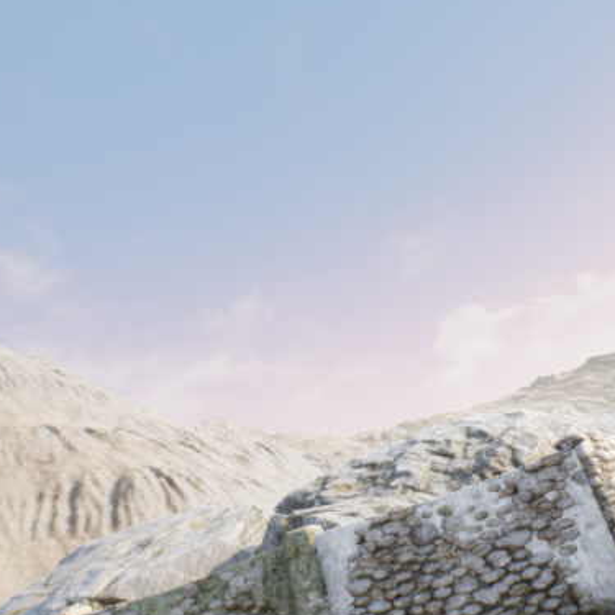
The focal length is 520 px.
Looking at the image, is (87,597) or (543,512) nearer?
(543,512)

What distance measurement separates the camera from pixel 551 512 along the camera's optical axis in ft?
29.1

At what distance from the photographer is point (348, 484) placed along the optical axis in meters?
19.7

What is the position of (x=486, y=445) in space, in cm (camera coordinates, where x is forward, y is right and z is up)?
(1841, 671, -519)

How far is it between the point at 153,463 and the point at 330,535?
44.7 meters

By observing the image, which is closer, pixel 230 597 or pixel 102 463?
pixel 230 597

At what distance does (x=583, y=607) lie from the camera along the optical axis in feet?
27.0

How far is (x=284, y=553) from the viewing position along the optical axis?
35.6 ft

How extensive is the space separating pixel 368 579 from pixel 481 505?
8.75ft

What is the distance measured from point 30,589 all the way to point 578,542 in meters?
18.7

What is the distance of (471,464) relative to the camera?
670 inches

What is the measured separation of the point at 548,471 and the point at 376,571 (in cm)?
388

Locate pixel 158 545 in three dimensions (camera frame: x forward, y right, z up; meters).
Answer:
(16.77, -4.34, -7.35)

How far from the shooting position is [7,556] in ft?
123

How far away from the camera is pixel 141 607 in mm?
12130

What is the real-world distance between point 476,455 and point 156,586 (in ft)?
35.0

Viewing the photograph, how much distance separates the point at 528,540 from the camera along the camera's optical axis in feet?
29.3

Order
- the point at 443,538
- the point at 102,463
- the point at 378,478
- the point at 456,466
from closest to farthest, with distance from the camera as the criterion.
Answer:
the point at 443,538, the point at 456,466, the point at 378,478, the point at 102,463

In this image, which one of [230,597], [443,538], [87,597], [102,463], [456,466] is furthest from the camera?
[102,463]

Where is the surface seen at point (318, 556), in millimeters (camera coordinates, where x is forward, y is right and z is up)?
(10610, 324, -5120)

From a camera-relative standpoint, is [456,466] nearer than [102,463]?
Yes

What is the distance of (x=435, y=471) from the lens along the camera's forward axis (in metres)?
17.8

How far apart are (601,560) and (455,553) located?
102 inches
